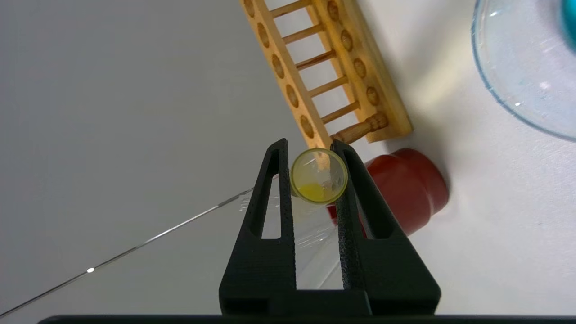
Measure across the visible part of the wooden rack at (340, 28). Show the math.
True size ~ 9.5 cm
Edge pixels: (280, 87), (375, 43)
Apparent size = sqrt((375 - 280)**2 + (87 - 43)**2) = 105 px
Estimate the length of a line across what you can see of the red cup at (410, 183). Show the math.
True size ~ 6.6 cm
Edge pixels: (392, 153), (430, 216)
Apparent size = sqrt((430 - 392)**2 + (216 - 153)**2) = 74 px
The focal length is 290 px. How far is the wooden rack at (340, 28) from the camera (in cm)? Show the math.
Depth = focal length * true size / apparent size = 290 * 9.5 / 105 = 26.2 cm
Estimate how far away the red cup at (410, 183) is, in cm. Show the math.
Depth = focal length * true size / apparent size = 290 * 6.6 / 74 = 25.9 cm
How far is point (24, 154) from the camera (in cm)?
37.8
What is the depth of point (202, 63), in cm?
44.5
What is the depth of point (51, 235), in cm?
38.4
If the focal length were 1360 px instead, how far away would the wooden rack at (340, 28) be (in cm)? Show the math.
Depth = focal length * true size / apparent size = 1360 * 9.5 / 105 = 123.0 cm
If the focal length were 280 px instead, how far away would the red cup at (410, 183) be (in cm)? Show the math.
Depth = focal length * true size / apparent size = 280 * 6.6 / 74 = 25.0 cm
